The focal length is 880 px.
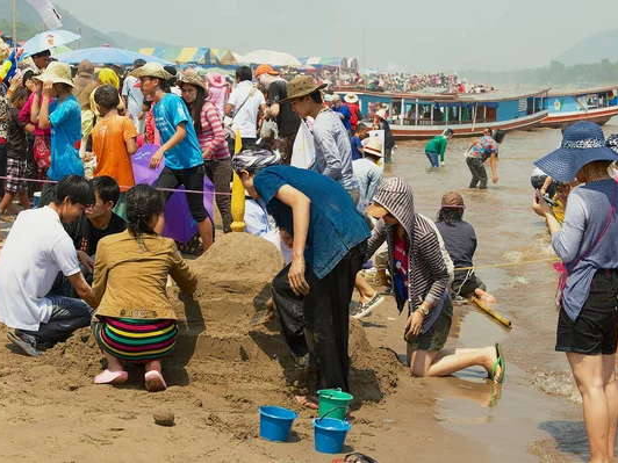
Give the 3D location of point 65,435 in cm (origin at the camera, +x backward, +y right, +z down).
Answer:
(-444, -122, 102)

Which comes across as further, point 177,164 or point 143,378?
point 177,164

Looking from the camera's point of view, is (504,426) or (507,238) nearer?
(504,426)

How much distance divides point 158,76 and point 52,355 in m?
3.28

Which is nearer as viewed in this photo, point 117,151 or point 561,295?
point 561,295

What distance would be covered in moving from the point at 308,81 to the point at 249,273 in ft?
5.17

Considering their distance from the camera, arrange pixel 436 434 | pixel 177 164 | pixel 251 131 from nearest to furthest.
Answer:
pixel 436 434 → pixel 177 164 → pixel 251 131

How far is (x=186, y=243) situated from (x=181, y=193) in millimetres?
716

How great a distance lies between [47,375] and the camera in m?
5.75

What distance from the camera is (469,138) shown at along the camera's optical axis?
1485 inches

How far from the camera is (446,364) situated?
6681mm

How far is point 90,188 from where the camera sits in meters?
6.20

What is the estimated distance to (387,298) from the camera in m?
9.47

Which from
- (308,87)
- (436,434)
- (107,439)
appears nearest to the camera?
(107,439)

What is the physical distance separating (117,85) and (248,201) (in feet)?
12.1

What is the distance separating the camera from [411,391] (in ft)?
20.7

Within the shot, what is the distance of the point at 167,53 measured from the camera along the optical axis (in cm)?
6026

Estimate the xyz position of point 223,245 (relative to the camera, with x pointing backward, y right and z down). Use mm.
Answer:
(-6656, -642, 105)

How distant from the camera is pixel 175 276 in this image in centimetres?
605

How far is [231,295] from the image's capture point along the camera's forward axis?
252 inches

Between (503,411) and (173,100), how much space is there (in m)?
4.24

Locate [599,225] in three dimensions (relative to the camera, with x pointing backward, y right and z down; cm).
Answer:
(-484, 160, -3)

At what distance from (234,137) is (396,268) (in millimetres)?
6834
